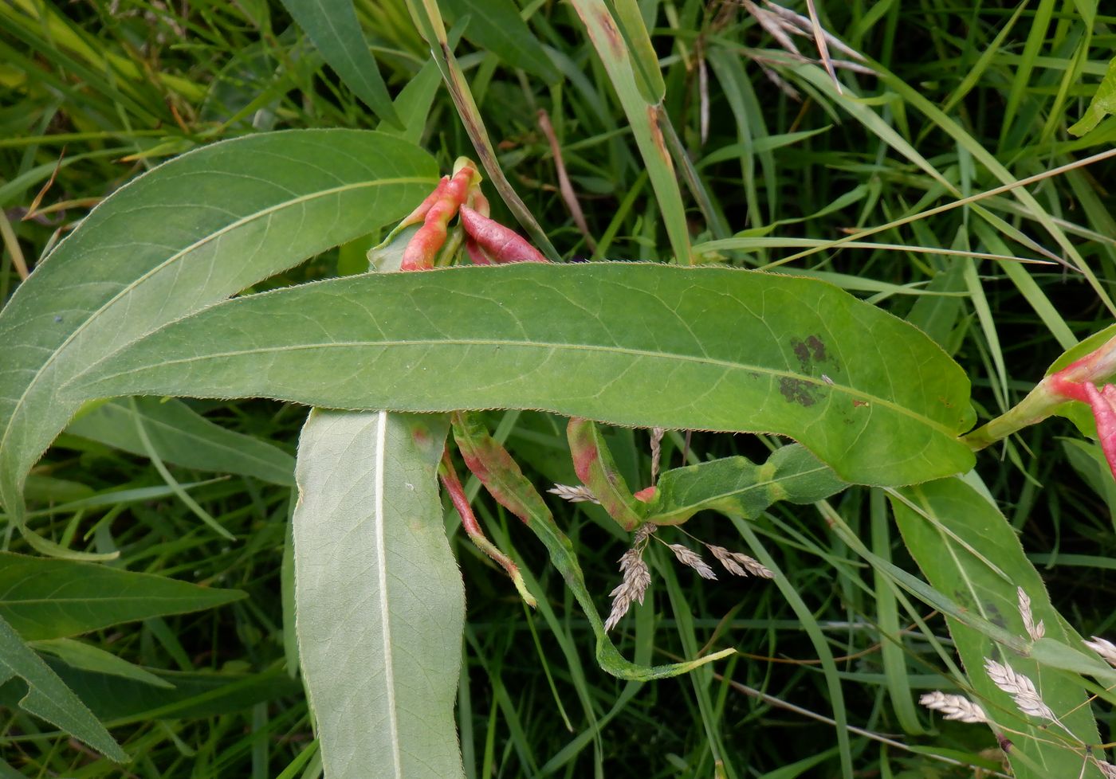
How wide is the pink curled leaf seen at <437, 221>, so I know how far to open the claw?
0.5 cm.
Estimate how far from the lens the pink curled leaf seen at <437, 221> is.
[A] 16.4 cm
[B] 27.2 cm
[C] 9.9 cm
[A] 16.4 cm
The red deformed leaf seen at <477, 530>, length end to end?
2.3 cm.
